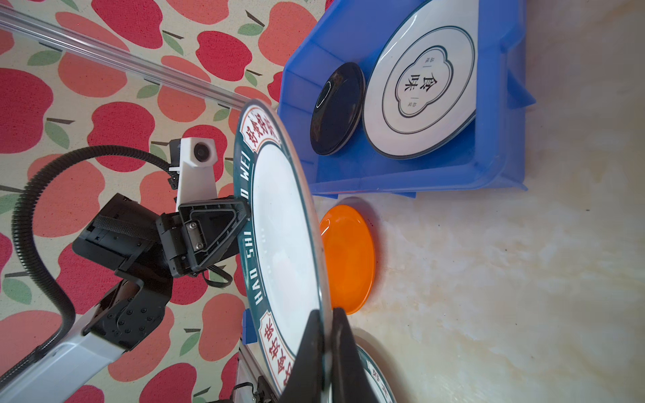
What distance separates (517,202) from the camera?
18.9cm

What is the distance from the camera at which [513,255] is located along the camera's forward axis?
7.32 inches

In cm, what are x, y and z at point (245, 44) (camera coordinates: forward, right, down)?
(57.1, -20.3, -35.2)

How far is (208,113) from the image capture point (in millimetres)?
757

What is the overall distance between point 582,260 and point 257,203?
0.239 m

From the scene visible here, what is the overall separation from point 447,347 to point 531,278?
0.323 feet

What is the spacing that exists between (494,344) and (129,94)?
36.15 inches

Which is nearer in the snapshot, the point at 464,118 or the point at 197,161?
the point at 464,118

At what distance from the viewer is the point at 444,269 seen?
0.757 ft

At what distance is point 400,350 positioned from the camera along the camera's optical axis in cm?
25.9

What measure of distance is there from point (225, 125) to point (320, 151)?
53.8 centimetres

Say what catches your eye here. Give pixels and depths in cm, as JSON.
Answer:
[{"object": "large white emblem plate", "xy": [418, 83], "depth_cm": 26.9}, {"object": "black plate", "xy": [337, 108], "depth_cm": 39.6}]

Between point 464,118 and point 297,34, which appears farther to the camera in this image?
point 297,34

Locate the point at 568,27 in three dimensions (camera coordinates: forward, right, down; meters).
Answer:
(0.176, 0.190, -0.121)

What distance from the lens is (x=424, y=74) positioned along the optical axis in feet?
0.867

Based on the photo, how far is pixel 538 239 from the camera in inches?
6.88

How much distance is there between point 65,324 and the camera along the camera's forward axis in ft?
0.863

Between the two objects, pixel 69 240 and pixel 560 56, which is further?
pixel 69 240
